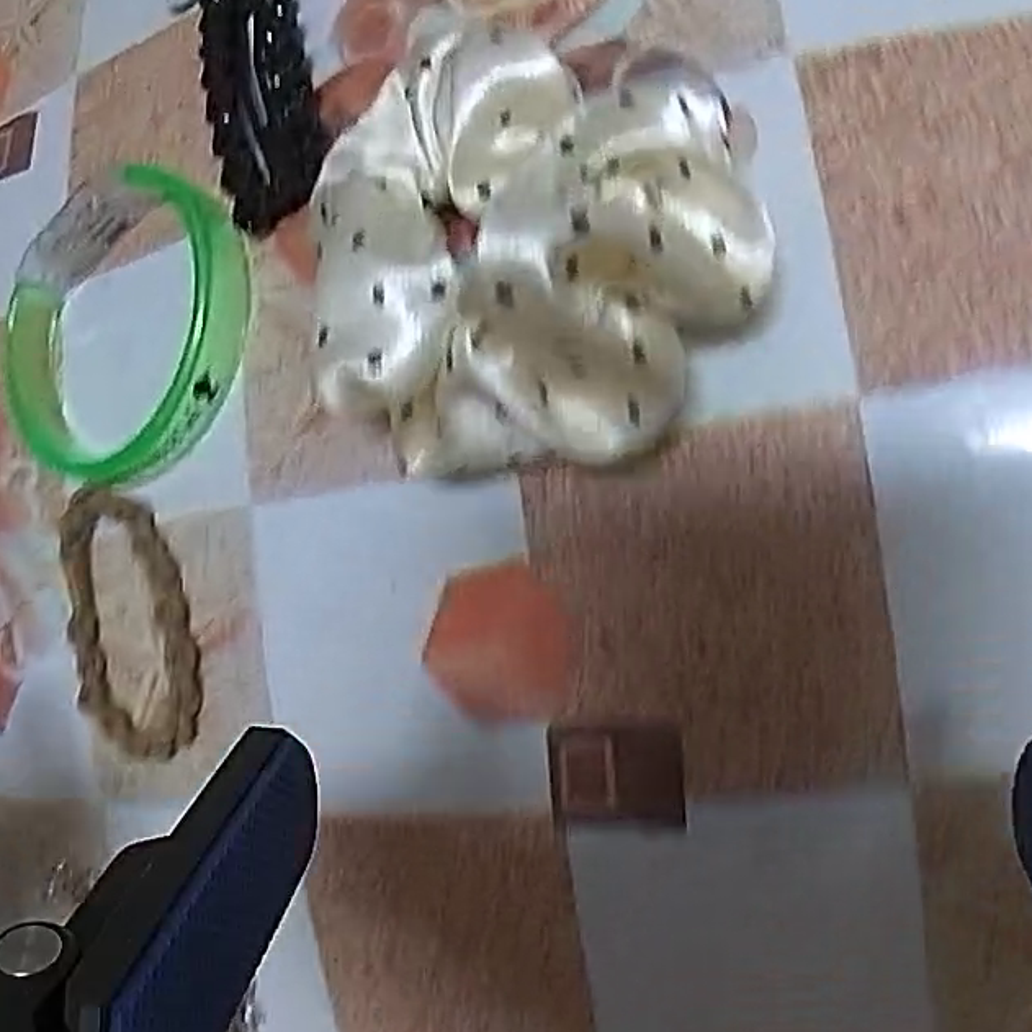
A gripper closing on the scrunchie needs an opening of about 7.6 cm.
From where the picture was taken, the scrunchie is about 13.1 cm away.
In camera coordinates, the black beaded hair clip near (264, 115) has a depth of 20.2 cm.
